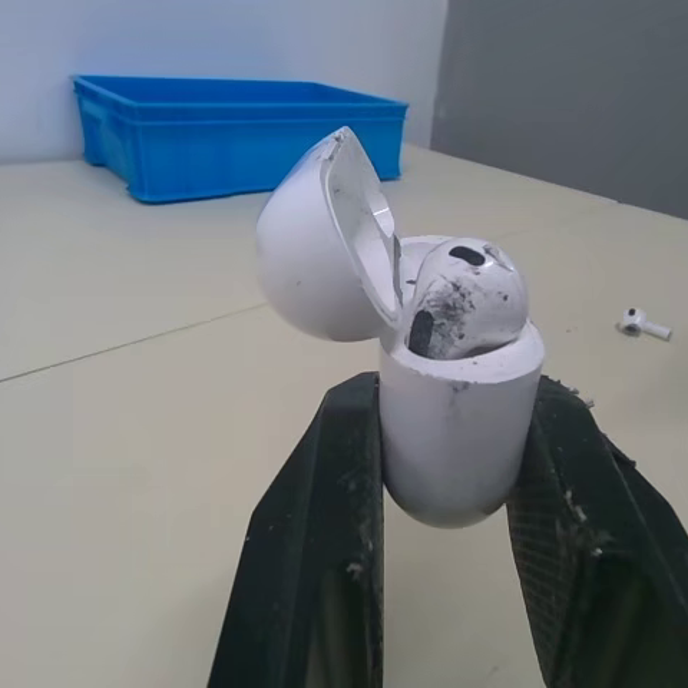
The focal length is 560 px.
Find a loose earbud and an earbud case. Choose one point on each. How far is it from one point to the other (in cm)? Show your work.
Loose earbud: at (644, 326), depth ≈ 34.0 cm
Earbud case: at (460, 416), depth ≈ 6.5 cm
Difference in the image plane ≈ 14.5 cm
Depth difference = 34.0 - 6.5 = 27.5 cm
Straight-line distance = √(difference in the image plane² + depth difference²) = √(14.5² + 27.5²) = 31.1 cm
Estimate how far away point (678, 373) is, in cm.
30.1
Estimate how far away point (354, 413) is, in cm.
7.2
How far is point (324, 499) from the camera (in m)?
0.061
